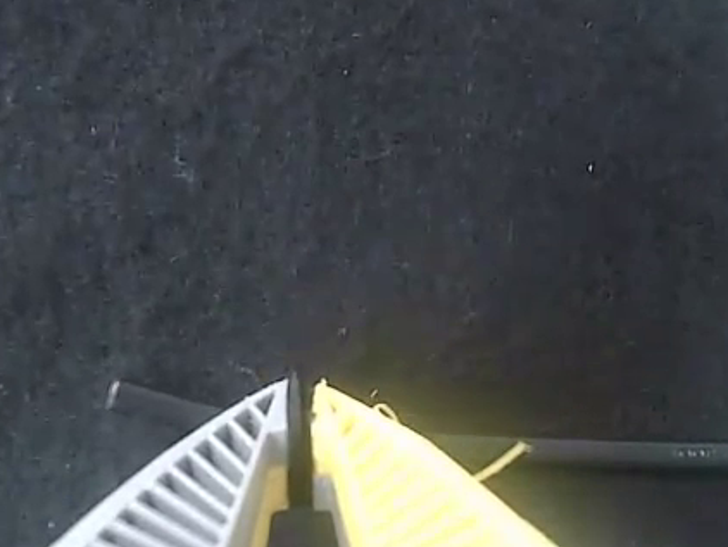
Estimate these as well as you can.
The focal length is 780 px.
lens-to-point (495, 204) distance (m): 0.159
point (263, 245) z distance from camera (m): 0.154
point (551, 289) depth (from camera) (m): 0.154
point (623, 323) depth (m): 0.153
